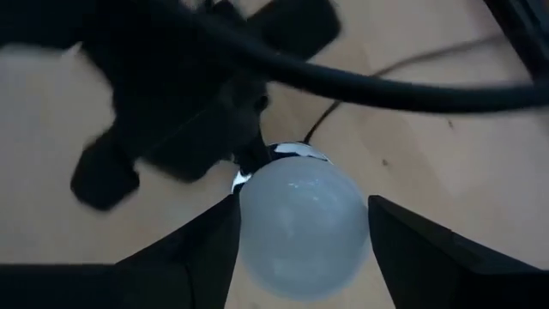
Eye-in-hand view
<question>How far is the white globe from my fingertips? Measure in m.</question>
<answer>Around 0.011 m</answer>
